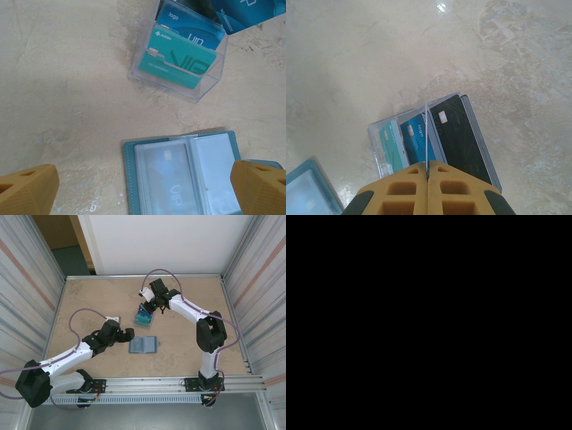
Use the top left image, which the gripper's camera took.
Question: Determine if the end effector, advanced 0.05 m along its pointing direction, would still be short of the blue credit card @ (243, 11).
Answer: Yes.

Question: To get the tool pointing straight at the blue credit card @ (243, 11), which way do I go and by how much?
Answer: You point straight at the blue credit card @ (243, 11) after moving 0.100 m right and 0.081 m up.

